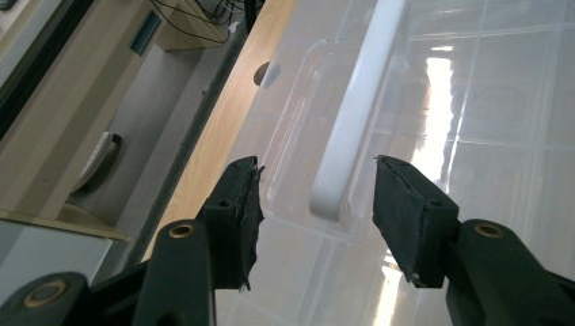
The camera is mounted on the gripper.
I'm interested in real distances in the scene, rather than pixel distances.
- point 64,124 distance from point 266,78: 41.5 inches.
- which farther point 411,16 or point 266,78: Point 266,78.
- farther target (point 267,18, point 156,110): Point 156,110.
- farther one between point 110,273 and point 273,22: Point 110,273.
